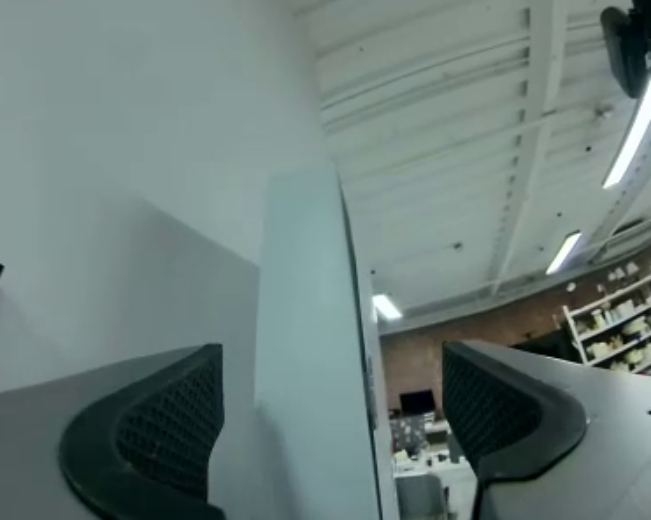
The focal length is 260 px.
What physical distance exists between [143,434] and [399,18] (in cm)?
159.0

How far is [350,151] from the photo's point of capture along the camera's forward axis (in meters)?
1.740

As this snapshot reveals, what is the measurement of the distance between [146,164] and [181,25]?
0.212 m

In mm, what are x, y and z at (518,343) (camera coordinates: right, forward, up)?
(3185, 3855, -1493)

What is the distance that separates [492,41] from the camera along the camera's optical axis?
1.034 meters

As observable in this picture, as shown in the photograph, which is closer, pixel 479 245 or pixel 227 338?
pixel 227 338

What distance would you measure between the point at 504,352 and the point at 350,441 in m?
0.084

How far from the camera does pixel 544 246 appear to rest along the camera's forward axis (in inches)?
133.06

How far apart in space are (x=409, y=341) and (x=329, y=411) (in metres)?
5.159

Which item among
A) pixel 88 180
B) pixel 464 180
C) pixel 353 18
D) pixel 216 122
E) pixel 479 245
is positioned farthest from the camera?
pixel 479 245

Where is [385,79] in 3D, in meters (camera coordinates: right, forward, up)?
(0.344, 1.276, 1.018)

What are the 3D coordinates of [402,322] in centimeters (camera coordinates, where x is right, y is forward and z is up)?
(141.2, 481.8, -117.2)

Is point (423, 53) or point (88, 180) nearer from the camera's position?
point (88, 180)

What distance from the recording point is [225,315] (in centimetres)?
23.0

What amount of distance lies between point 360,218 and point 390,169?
623mm

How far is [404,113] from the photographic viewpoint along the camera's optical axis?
1.482 meters

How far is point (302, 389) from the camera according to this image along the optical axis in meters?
0.131

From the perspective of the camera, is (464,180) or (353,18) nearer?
(353,18)

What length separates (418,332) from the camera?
4826mm

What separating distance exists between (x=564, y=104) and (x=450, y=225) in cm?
159.3

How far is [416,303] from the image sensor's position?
470.3 cm

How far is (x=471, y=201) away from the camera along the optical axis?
2328 millimetres

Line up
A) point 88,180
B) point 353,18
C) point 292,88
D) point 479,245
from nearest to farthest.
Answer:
point 88,180, point 292,88, point 353,18, point 479,245
